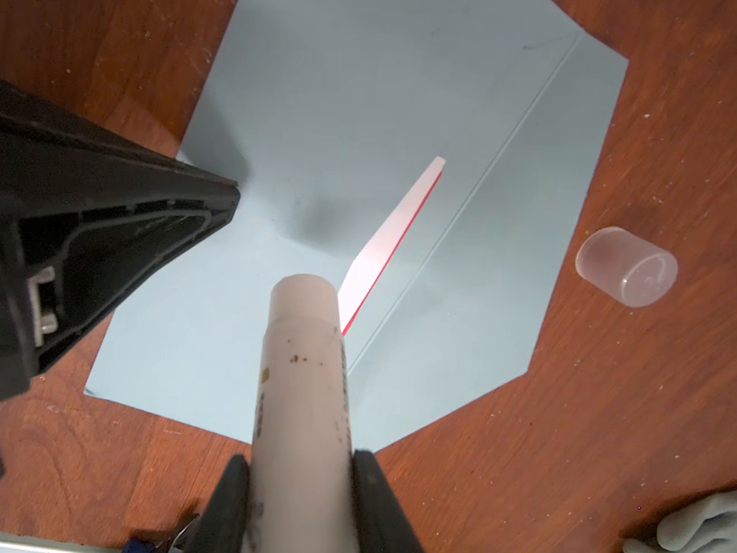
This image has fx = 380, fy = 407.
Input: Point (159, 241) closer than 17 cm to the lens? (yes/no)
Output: yes
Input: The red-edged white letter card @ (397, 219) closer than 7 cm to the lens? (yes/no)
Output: no
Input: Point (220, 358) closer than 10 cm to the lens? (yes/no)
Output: no
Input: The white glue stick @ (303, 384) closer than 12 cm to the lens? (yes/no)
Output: yes
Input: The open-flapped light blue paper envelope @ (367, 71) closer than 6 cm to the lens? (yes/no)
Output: no
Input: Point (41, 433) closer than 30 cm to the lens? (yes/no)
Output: yes
